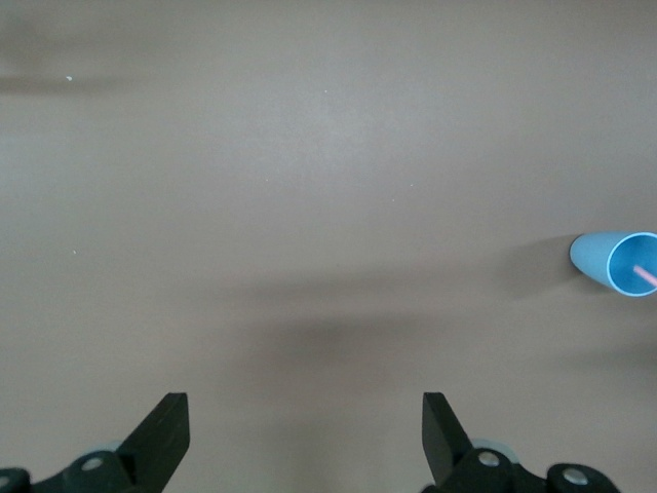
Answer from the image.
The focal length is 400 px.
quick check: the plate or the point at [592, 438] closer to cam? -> Not in view.
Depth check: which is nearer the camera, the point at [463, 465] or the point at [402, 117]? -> The point at [463, 465].
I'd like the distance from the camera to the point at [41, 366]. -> 63.0 centimeters.
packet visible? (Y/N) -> N.
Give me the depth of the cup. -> 49.4 centimeters.
